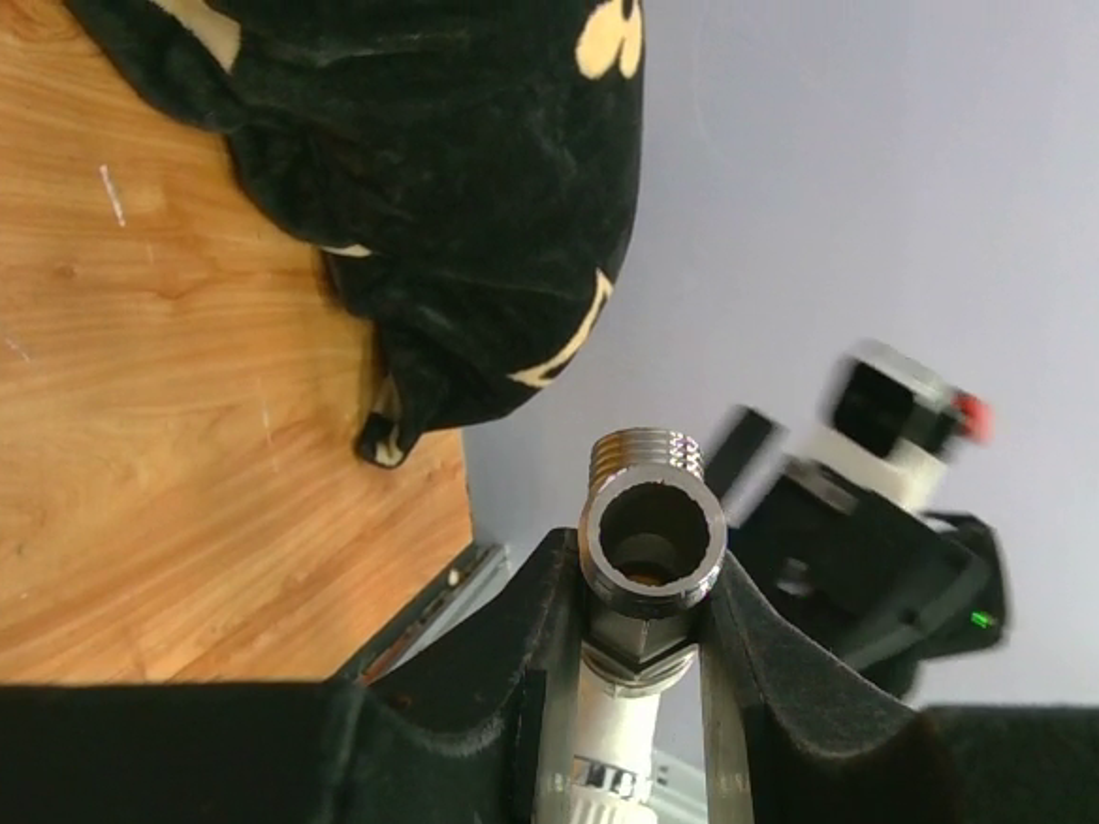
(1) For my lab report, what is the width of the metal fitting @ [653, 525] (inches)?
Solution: 0.8 inches.
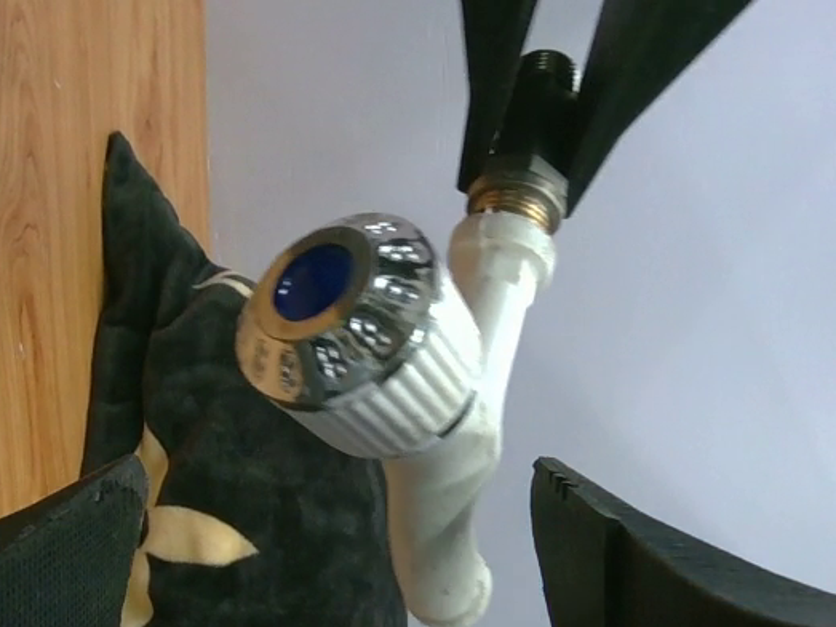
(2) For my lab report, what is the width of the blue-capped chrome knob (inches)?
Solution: 1.6 inches.
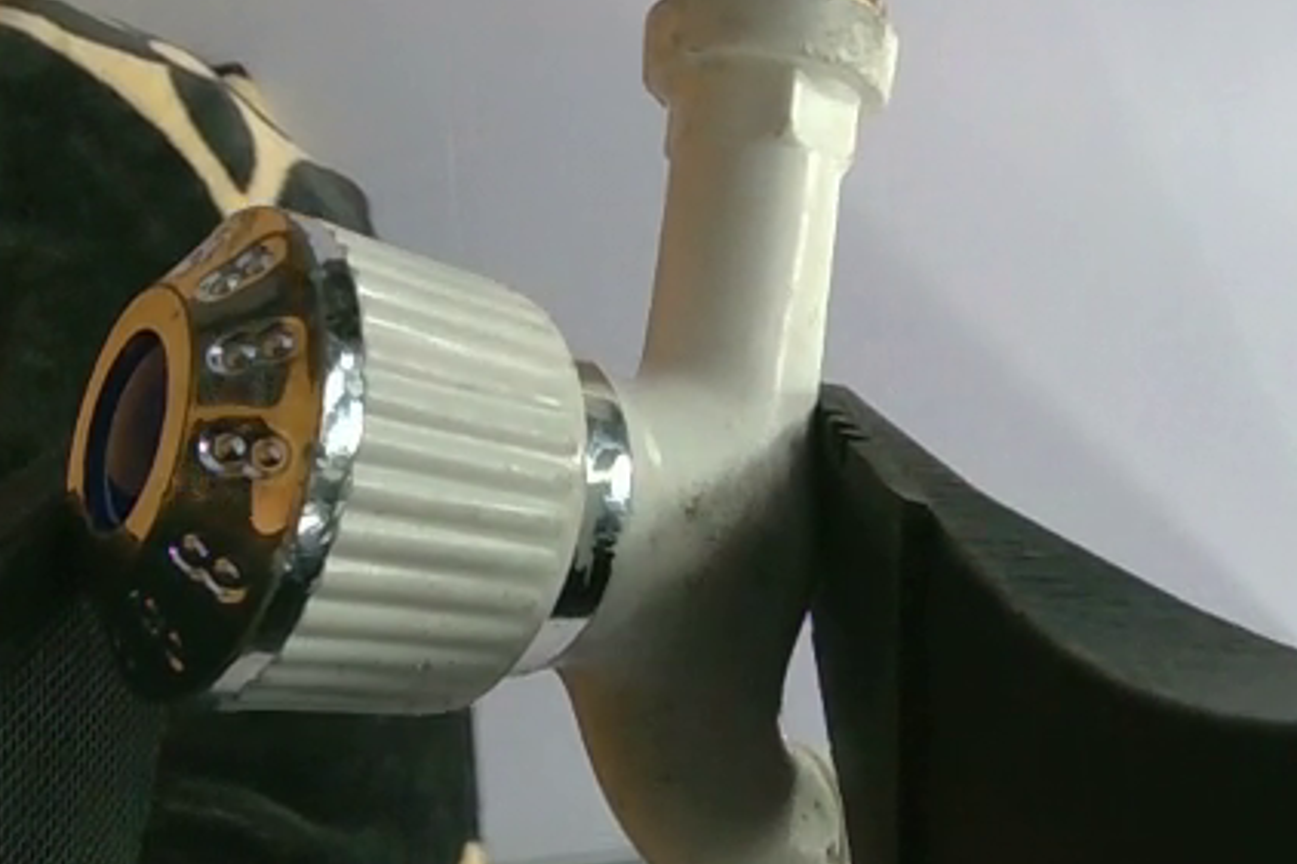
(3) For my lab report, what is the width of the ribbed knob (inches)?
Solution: 1.6 inches.
